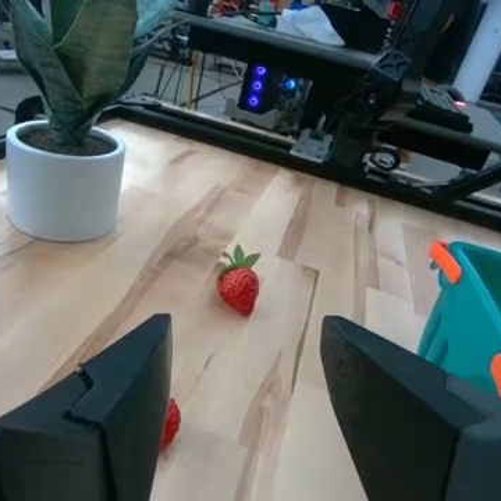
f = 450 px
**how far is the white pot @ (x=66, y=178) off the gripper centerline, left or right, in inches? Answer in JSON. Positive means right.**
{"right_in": -5.2}

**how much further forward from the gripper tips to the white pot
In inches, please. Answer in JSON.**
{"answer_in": 11.3}

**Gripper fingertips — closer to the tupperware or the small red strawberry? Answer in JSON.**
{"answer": "tupperware"}

